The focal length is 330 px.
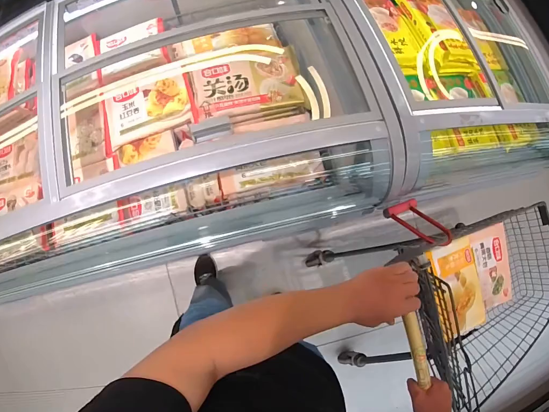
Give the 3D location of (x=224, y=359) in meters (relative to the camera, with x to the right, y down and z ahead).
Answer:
(-0.051, 0.163, 0.321)

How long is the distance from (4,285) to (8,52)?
2.665 ft

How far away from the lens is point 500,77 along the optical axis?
3.033ft

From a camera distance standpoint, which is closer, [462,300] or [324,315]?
[324,315]

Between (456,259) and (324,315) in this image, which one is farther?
(456,259)

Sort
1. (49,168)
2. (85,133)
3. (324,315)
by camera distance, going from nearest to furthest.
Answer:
(324,315), (49,168), (85,133)

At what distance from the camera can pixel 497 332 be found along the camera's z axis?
3.003 ft

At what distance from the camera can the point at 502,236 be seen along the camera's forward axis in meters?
0.992

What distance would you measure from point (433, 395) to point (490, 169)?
802 millimetres

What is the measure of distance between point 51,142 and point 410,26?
1.115 meters

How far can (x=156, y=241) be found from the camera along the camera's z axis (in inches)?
35.88

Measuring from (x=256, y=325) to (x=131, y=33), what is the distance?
94.6 centimetres

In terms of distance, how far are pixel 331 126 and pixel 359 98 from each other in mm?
110

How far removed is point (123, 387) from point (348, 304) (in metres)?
0.302

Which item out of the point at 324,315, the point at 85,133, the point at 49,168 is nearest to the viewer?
the point at 324,315

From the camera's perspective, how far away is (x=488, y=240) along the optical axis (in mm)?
998

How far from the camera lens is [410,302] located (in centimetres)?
48.5

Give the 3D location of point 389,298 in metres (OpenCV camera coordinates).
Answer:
(0.176, 0.132, 0.462)

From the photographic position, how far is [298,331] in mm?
383

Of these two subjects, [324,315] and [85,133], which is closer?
[324,315]

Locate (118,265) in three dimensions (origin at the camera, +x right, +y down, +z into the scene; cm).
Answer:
(-50.5, 18.4, 97.2)

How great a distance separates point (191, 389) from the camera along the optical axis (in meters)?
0.256

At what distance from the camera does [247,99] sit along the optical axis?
0.880 meters
